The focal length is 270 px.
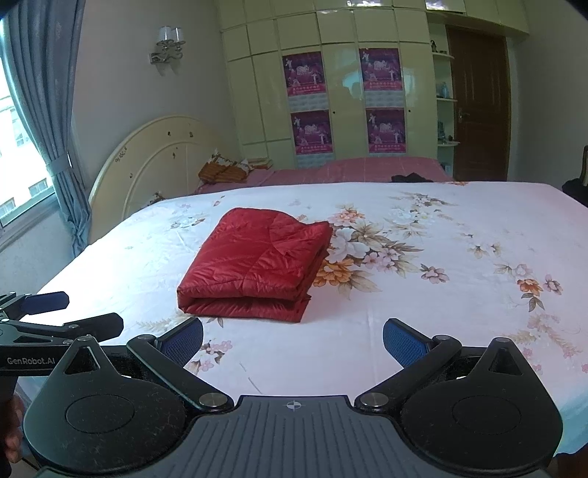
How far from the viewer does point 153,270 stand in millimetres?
591

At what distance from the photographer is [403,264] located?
1.646 feet

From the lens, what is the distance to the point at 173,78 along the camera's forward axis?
152.1 centimetres

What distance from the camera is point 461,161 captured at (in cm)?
256.6

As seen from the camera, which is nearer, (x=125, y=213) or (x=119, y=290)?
(x=119, y=290)

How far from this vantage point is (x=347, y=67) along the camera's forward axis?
2.062 meters

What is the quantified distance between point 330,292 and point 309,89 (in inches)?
93.41

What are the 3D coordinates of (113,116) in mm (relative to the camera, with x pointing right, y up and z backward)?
(-982, 748, -1113)

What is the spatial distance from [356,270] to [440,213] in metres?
0.327

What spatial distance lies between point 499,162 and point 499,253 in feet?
9.708

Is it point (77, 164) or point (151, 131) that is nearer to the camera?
point (77, 164)

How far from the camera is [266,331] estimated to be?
1.405ft

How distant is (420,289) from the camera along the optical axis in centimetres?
44.5

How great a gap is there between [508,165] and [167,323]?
141.52 inches

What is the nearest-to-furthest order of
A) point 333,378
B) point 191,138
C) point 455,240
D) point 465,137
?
point 333,378, point 455,240, point 191,138, point 465,137

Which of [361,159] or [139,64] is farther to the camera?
[361,159]

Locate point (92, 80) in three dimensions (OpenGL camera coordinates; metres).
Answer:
(-1.041, 0.893, -0.909)

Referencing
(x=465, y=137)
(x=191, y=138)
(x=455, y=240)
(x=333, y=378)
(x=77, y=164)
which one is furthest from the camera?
(x=465, y=137)

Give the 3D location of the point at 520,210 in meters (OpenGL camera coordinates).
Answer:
(0.669, 0.133, -0.609)

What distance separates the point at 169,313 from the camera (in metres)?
0.477

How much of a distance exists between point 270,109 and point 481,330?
2.566m

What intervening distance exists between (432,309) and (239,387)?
12.60 inches

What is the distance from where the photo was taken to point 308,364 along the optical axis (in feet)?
1.207
